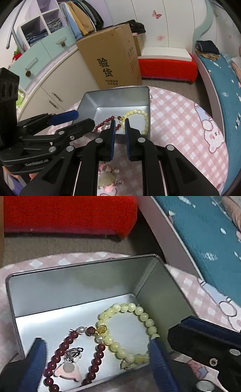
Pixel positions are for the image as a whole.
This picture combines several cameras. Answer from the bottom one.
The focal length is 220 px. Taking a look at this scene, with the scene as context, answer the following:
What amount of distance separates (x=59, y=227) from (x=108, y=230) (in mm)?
303

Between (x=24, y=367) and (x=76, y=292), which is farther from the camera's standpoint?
(x=76, y=292)

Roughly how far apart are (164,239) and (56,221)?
1.954 ft

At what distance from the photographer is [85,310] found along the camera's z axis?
0.235m

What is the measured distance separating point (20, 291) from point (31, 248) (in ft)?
3.726

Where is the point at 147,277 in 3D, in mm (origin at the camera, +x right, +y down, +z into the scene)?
(29, -17, 237)

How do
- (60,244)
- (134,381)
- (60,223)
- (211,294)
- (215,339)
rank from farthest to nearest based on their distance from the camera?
(60,244), (60,223), (211,294), (134,381), (215,339)

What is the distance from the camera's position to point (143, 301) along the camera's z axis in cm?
25.5

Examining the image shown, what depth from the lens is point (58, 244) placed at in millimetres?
1278

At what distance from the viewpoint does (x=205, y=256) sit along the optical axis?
3.044 feet

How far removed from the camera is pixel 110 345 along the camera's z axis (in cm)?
21.4

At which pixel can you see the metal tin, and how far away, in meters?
(84, 275), 0.193 meters

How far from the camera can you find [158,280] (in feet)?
0.734

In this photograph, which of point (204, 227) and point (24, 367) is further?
point (204, 227)

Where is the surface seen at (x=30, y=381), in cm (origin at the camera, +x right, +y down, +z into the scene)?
(-3.7, 3.7, 8.4)

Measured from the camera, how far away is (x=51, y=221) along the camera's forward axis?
1153 millimetres

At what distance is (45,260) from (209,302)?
0.232 meters

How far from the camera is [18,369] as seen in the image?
83mm
